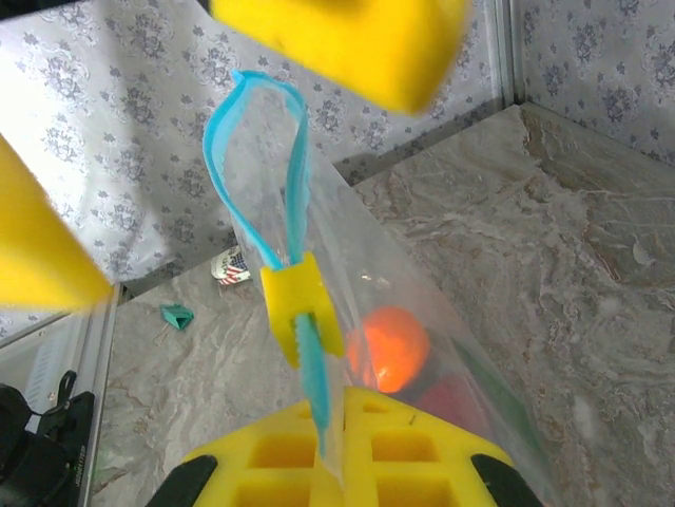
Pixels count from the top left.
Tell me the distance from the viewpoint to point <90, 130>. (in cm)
around 53.9 centimeters

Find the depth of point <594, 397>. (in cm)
around 32.4 centimeters

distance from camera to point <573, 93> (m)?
around 0.573 meters

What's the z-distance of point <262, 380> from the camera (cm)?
around 44.6 centimeters

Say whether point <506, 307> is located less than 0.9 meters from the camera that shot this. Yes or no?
yes

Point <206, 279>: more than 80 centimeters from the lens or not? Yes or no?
no

